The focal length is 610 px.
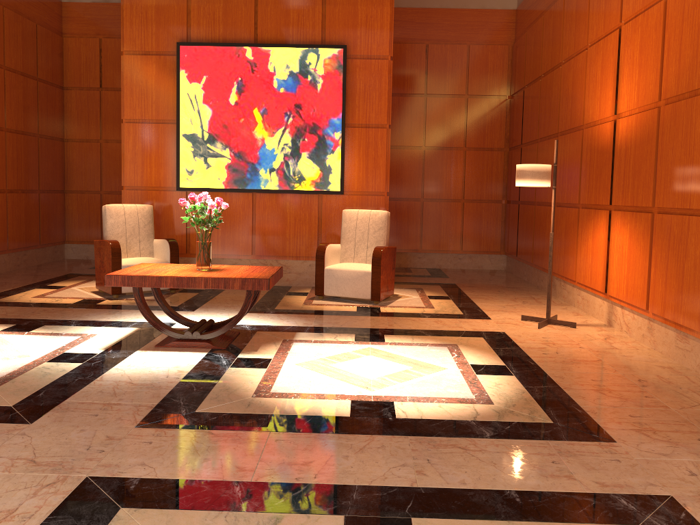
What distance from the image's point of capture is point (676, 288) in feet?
14.0

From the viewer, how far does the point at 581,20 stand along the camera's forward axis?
6.27m

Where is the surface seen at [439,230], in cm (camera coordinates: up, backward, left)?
(13, -944, -140)

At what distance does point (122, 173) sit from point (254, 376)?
177 inches

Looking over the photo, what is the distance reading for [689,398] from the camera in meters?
3.51

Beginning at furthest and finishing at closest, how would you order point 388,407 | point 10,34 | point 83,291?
point 10,34 → point 83,291 → point 388,407

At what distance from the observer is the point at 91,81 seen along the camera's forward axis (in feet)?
30.8

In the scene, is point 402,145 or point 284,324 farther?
point 402,145

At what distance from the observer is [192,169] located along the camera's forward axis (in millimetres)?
7207

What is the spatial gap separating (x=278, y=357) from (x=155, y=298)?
125 centimetres

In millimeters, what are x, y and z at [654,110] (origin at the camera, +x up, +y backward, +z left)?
(979, -4636, -2331)

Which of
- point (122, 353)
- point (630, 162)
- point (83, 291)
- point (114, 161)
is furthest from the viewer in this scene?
point (114, 161)

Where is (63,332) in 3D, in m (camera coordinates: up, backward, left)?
(-0.74, -4.77, 2.26)

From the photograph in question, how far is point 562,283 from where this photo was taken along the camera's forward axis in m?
6.83

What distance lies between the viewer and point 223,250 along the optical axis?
24.1 feet

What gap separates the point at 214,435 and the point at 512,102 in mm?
7641

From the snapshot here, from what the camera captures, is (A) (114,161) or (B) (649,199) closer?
(B) (649,199)

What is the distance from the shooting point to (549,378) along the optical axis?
3851 mm

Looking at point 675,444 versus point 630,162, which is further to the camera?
point 630,162

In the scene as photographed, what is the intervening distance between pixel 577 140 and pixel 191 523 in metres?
5.51

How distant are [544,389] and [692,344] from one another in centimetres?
129

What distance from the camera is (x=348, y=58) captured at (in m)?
7.15

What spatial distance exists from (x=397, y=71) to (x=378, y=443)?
7.40 meters
